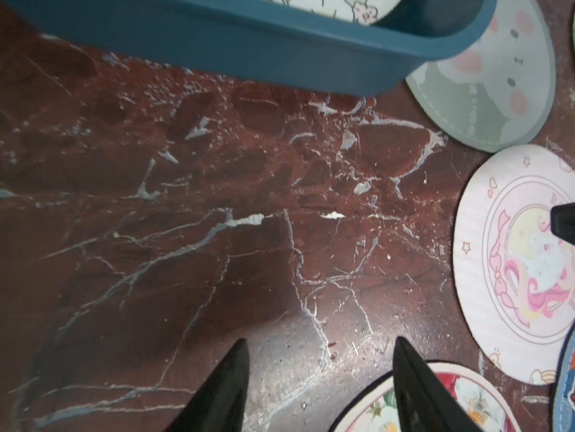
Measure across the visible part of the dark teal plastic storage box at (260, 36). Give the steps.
True size: about 19.5 cm
Edge pixels: (61, 36), (479, 36)
Apparent size = 479 - 61 = 418 px
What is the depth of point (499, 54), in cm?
22.3
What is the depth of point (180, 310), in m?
0.14
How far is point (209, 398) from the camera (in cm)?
6.6
